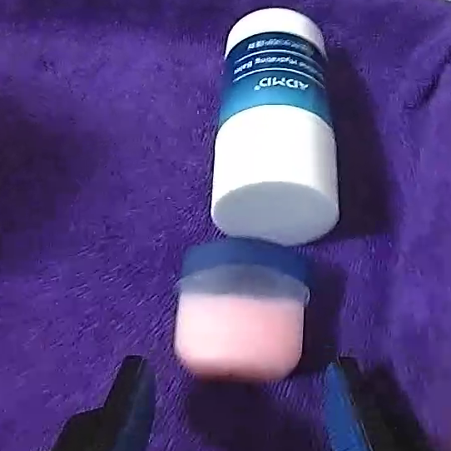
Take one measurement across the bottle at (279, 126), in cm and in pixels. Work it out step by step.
Physical size ≈ 3.3 cm
Opposite edges: (218, 126), (331, 126)
Apparent size = 331 - 218 = 113 px
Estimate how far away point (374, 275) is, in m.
0.152
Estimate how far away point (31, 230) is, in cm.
16.6
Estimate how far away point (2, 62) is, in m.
0.209
